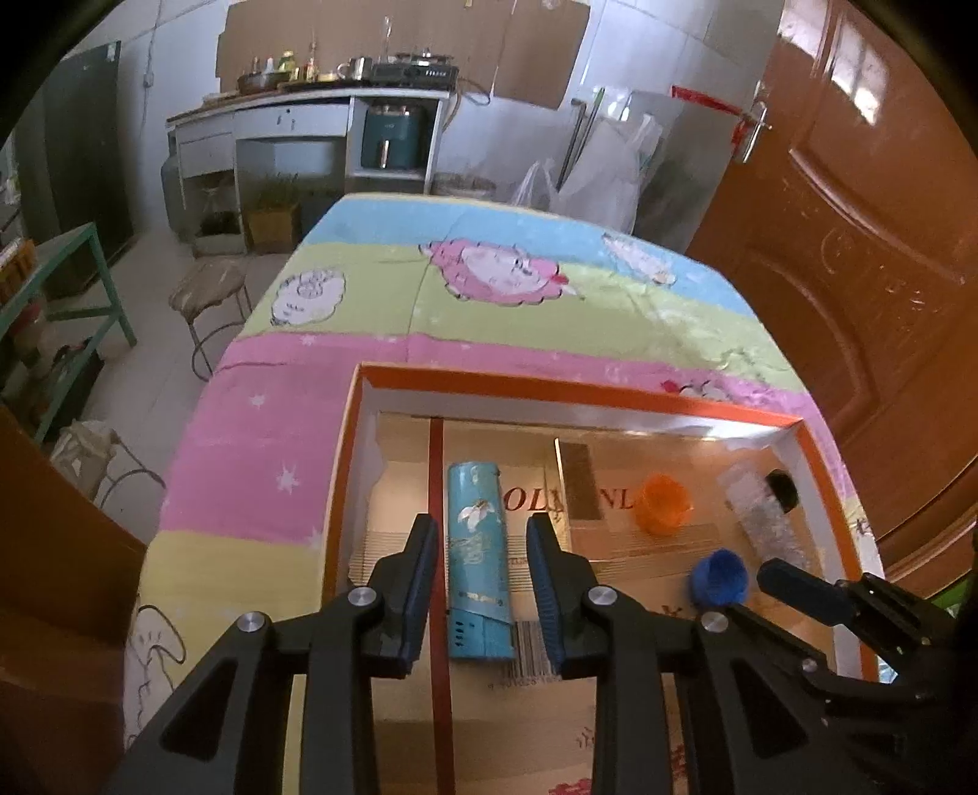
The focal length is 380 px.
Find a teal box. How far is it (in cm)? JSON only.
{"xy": [480, 616], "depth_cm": 11.5}
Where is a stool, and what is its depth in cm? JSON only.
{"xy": [212, 282], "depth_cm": 78.4}
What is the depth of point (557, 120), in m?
1.317
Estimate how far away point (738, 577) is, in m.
0.140
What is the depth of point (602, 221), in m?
1.108
